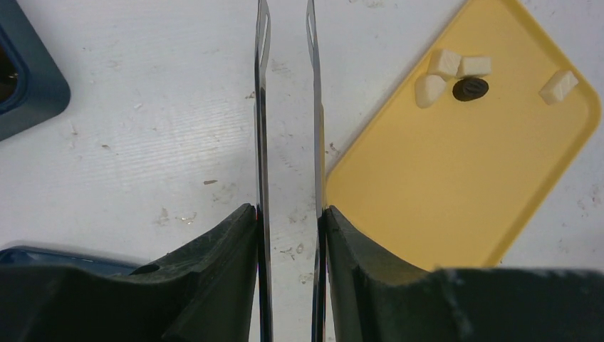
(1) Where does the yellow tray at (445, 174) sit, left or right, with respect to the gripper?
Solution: The yellow tray at (445, 174) is positioned to the gripper's right.
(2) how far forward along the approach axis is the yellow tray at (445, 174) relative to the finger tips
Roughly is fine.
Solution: The gripper's remaining advance to be level with the yellow tray at (445, 174) is 5 inches.
